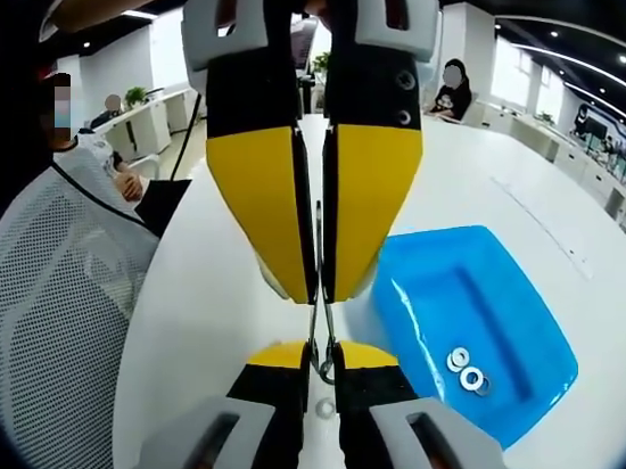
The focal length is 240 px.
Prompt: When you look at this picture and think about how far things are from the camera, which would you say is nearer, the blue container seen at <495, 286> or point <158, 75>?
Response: blue container seen at <495, 286>

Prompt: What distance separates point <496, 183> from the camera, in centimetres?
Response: 36.8

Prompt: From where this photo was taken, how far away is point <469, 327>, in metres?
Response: 0.162

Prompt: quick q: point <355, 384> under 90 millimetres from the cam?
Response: yes

